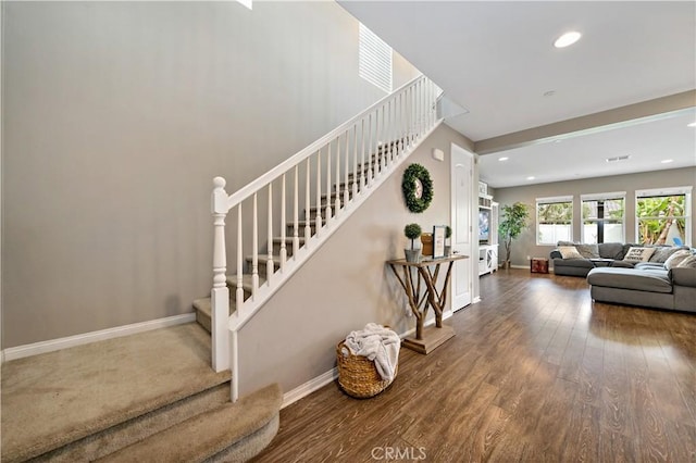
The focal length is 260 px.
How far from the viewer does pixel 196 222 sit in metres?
2.42

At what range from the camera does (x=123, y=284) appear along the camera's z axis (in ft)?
6.85

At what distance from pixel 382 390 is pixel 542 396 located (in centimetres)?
115

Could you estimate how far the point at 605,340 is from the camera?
281 centimetres

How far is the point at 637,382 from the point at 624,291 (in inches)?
114

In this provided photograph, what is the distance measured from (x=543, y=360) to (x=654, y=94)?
313cm

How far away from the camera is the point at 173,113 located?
230cm

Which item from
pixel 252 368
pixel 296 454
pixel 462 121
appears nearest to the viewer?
pixel 296 454

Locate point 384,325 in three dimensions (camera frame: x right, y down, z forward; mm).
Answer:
(369, 954, 2641)

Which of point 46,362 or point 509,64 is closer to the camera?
point 46,362

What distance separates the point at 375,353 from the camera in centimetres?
188

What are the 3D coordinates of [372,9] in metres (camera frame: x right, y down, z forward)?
(0.18, -1.60, 1.88)

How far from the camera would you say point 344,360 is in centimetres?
194

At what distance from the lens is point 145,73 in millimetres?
2180

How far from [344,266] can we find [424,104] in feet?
8.30

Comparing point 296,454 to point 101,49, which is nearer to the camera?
point 296,454

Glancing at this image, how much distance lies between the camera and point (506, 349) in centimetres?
263

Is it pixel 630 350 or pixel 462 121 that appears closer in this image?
pixel 630 350

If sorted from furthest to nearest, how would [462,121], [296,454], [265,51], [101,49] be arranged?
[462,121], [265,51], [101,49], [296,454]

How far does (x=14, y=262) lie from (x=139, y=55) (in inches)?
70.3

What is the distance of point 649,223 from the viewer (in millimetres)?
6785

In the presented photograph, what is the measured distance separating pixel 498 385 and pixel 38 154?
3745 millimetres

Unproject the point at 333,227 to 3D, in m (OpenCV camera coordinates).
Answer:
(-0.12, -0.03, 2.16)
